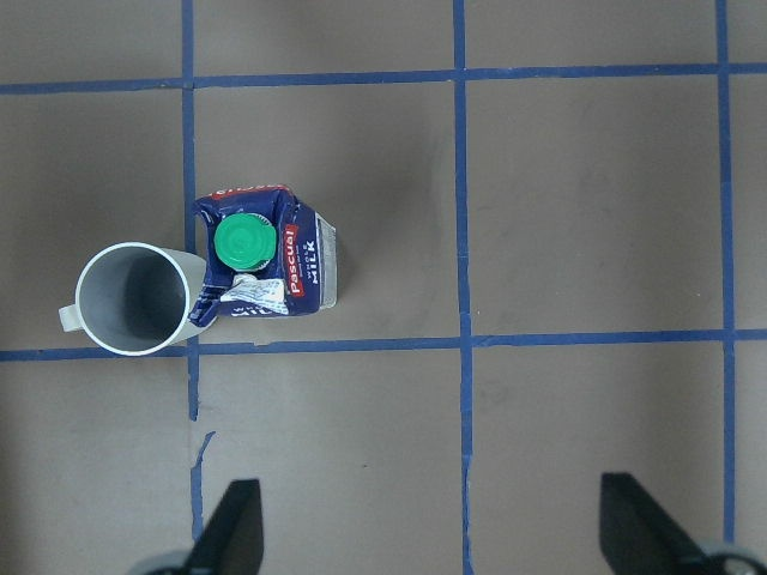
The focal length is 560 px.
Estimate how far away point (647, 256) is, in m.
0.500
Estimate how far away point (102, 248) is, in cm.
50.0
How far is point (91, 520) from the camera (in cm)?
50.5
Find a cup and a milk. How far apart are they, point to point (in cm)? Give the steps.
Cup: at (132, 301), depth: about 48.3 cm
Milk: at (267, 264), depth: about 31.3 cm
Offset across the image: about 15.6 cm
Depth offset = 48.3 - 31.3 = 17.0 cm
Total distance = sqrt(offset across the image^2 + depth offset^2) = sqrt(15.6^2 + 17.0^2) = 23.1 cm
